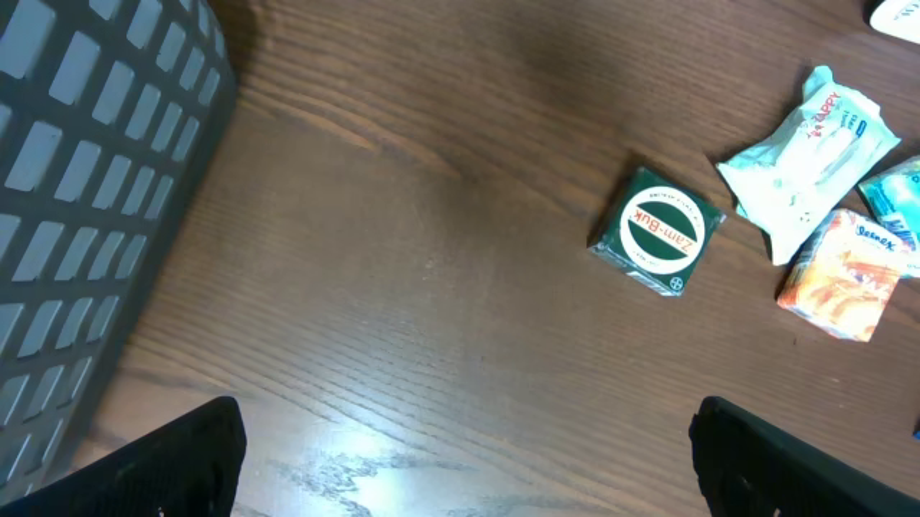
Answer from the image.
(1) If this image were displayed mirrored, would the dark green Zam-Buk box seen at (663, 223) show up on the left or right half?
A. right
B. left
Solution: B. left
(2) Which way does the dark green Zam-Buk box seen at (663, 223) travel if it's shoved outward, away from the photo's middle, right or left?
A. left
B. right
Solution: B. right
